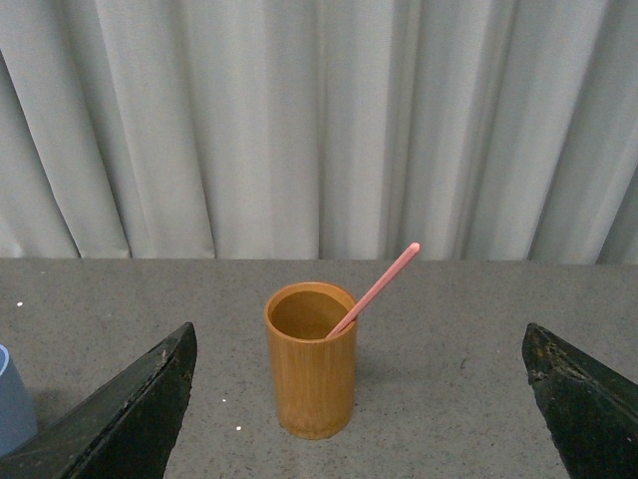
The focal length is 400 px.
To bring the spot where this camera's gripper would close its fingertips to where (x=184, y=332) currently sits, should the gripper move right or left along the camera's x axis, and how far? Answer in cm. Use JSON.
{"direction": "left", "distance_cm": 3.9}

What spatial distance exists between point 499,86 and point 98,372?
646mm

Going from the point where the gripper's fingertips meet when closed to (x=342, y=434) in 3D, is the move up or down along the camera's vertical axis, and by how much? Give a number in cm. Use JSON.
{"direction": "down", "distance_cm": 16.2}

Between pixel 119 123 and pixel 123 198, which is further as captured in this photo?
pixel 123 198

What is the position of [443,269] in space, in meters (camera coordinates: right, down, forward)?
(0.196, 0.041, 0.630)

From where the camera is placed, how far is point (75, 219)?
60.2cm

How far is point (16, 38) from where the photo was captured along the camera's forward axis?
1.530 feet

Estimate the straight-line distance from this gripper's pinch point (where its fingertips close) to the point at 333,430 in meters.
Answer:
0.317

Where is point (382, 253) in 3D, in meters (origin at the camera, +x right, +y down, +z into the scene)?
(0.105, 0.017, 0.669)

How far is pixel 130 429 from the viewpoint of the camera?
0.232 ft

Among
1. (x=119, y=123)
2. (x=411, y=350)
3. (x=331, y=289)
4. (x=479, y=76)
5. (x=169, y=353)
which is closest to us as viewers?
(x=169, y=353)

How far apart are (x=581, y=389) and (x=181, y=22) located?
566 mm

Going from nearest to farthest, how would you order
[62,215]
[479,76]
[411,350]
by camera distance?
1. [411,350]
2. [479,76]
3. [62,215]

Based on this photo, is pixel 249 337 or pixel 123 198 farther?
pixel 123 198

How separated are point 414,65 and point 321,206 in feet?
0.802

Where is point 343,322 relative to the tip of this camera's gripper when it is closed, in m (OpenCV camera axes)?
(0.012, 0.044, 0.234)

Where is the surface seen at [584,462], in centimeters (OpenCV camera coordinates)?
(5.4, 4.4, 7.9)

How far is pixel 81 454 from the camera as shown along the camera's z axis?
0.197ft

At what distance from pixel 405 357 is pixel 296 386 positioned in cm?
17.4

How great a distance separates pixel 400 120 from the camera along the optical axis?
57.9 cm

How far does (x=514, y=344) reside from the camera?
484 millimetres

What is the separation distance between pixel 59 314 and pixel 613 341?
0.721 metres

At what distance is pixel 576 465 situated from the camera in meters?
0.082

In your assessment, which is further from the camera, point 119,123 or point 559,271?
point 559,271

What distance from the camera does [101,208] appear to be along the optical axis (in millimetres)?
598

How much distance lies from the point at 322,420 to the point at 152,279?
0.362m

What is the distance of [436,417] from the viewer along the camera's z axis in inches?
15.68
